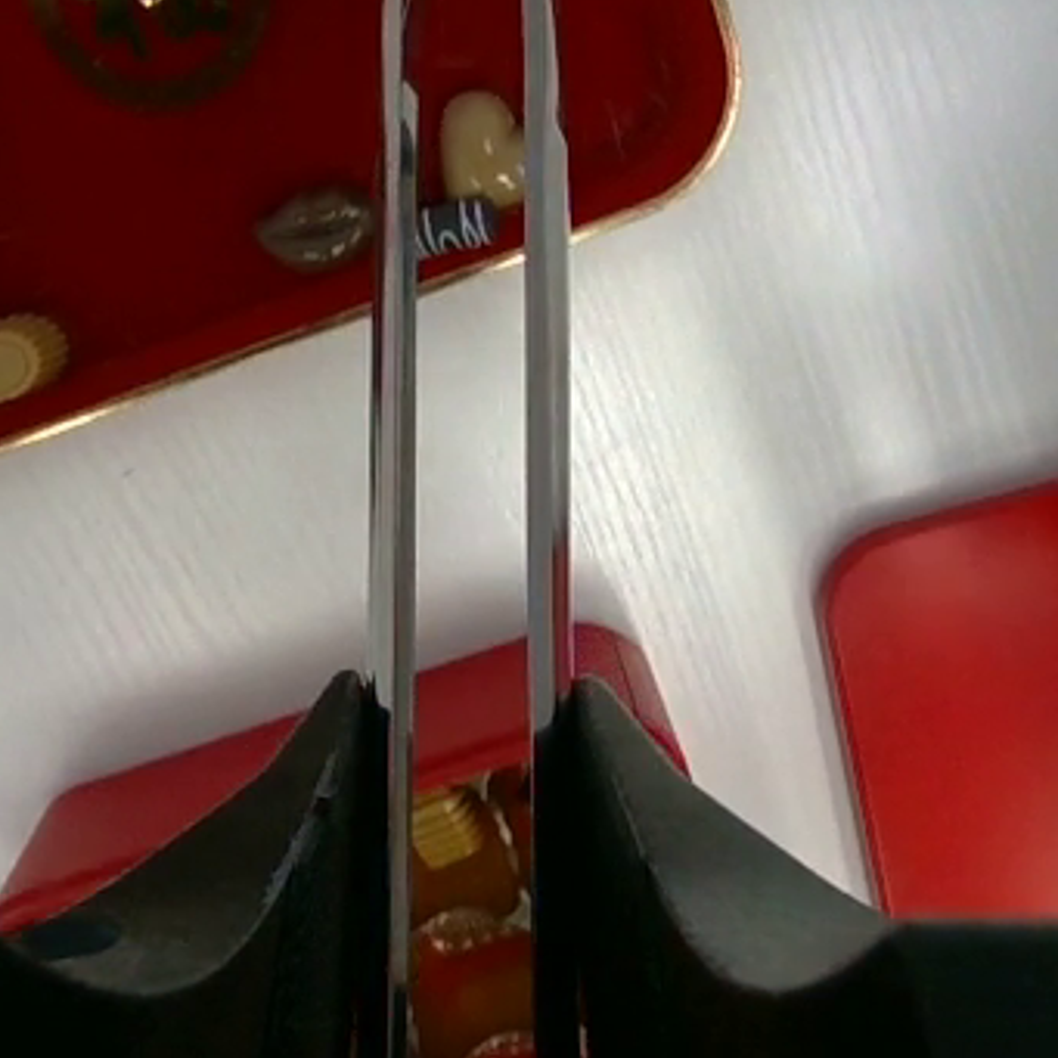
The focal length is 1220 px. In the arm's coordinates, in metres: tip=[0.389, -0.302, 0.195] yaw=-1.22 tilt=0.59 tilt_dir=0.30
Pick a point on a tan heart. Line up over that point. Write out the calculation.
Tan heart: pixel (482, 150)
Where the gripper would land: (448, 432)
Offset right in the image ≈ 0.007 m
Offset up in the image ≈ 0.069 m
Image right, in the arm's axes = (cos(yaw), sin(yaw)) = (cos(-1.22), sin(-1.22)) = (0.344, -0.939)
Image up, in the arm's axes = (-sin(yaw), cos(yaw)) = (0.939, 0.344)
Move = offset right × image right + offset up × image up = 0.007 × (0.344, -0.939) + 0.069 × (0.939, 0.344) = (0.067, 0.017) m
Target = tip + move = (0.389, -0.302) + (0.067, 0.017) = (0.456, -0.285) m
Length of the move = √(0.067² + 0.017²) = 0.069 m
Already lined up (within 0.02 m)? 0.069 ≥ 0.02, so no
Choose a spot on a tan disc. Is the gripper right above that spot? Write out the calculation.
Tan disc: pixel (13, 358)
Where the gripper would land: (448, 432)
Offset right in the image ≈ -0.102 m
Offset up in the image ≈ 0.023 m
Image right, in the arm's axes = (cos(yaw), sin(yaw)) = (cos(-1.22), sin(-1.22)) = (0.344, -0.939)
Image up, in the arm's axes = (-sin(yaw), cos(yaw)) = (0.939, 0.344)
Move = offset right × image right + offset up × image up = -0.102 × (0.344, -0.939) + 0.023 × (0.939, 0.344) = (-0.013, 0.104) m
Target = tip + move = (0.389, -0.302) + (-0.013, 0.104) = (0.376, -0.198) m
Length of the move = √((-0.013)² + 0.104²) = 0.105 m
Lined up (within 0.02 m)? 0.105 ≥ 0.02, so no
